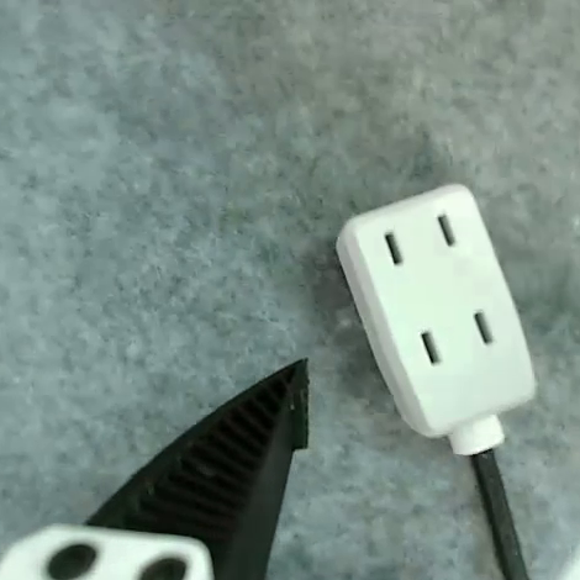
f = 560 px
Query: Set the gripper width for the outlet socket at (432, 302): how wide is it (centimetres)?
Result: 2.9 cm
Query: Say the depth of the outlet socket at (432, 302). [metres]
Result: 0.105 m
